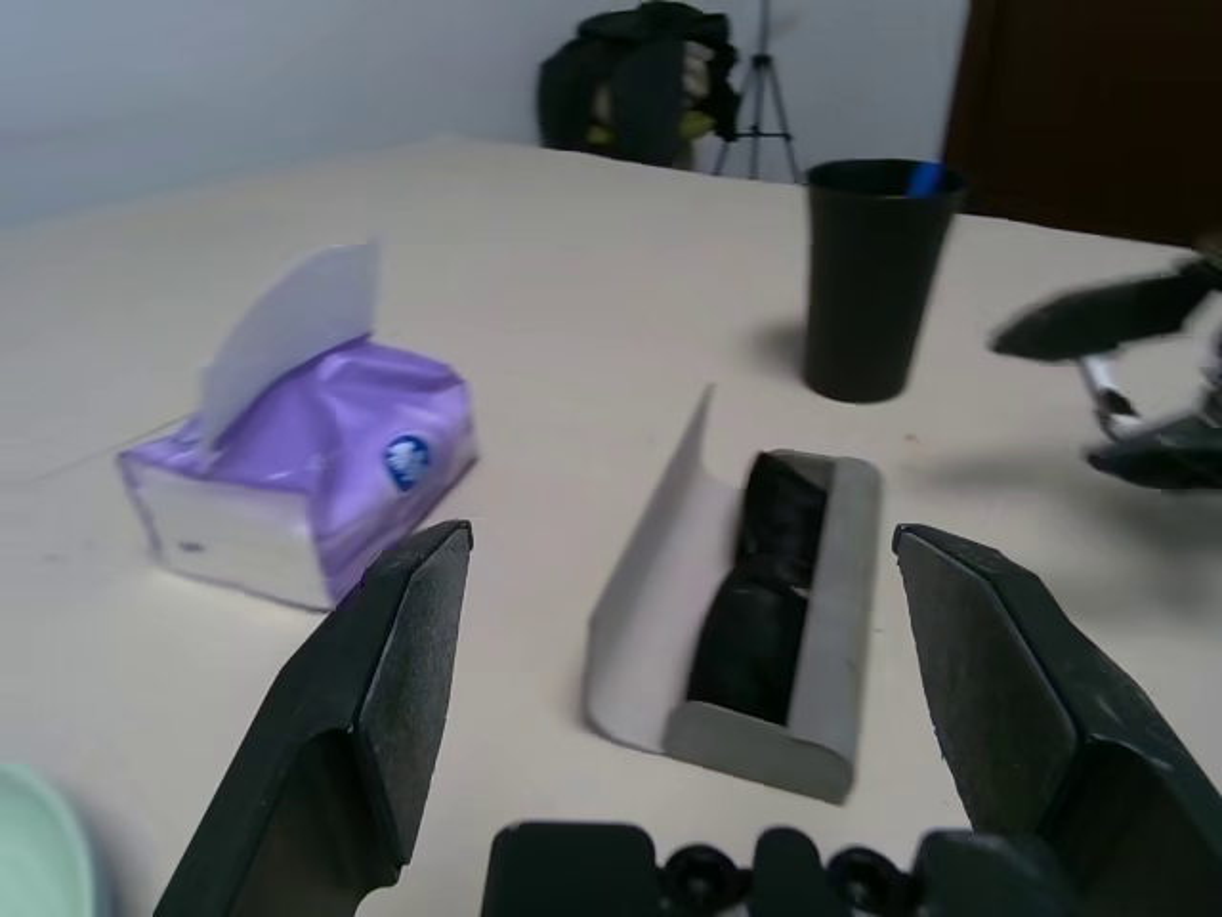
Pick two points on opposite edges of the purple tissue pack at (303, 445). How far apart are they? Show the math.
Actual span ≈ 13.1 cm
Edge pixels: (178, 571), (400, 350)
Apparent span = √((400 − 178)² + (571 − 350)²) = 313 px
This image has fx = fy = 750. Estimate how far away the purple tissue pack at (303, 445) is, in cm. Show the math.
Depth = focal length × actual span / apparent span = 750 × 13.1 / 313 = 31.4 cm
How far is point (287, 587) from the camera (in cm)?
29.0
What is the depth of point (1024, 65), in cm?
177.7
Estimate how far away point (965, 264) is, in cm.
58.7
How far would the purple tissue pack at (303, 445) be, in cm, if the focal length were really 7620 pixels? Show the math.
Depth = focal length × actual span / apparent span = 7620 × 13.1 / 313 = 318.9 cm
